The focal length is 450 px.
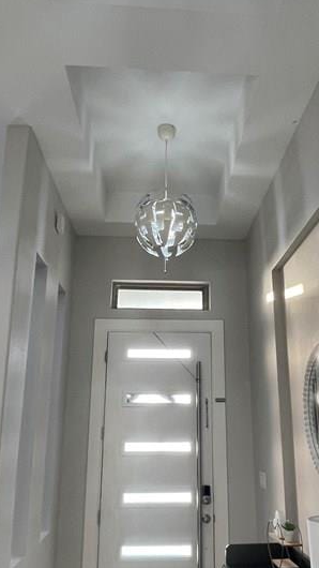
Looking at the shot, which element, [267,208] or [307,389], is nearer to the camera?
[307,389]

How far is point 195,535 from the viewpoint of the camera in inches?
127

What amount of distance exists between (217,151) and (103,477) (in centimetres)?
256

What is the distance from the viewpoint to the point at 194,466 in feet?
11.1

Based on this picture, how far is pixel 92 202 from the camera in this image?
343cm

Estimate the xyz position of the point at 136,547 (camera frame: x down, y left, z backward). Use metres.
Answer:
(1.94, 0.16, -3.22)

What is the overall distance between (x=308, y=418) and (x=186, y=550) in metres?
1.76

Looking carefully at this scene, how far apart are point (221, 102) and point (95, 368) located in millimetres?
2149

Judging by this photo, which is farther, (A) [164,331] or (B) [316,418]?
(A) [164,331]

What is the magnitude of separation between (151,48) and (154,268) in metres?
2.02

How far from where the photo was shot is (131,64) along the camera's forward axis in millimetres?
2219

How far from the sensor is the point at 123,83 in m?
2.67

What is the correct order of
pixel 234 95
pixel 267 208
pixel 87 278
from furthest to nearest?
pixel 87 278, pixel 267 208, pixel 234 95

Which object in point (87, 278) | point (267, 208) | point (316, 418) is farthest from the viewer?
point (87, 278)

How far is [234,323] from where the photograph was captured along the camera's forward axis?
378 centimetres

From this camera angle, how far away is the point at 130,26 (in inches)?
78.5

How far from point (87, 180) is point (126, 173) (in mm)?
499

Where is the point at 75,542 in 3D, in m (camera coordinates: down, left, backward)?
(1.90, 0.61, -3.24)

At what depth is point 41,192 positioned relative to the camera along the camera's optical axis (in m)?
2.88

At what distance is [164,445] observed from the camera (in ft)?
11.3

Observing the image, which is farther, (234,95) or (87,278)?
(87,278)

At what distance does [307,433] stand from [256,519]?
1490 millimetres

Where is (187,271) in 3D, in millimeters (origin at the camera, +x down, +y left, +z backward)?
(-95, -257, -3891)
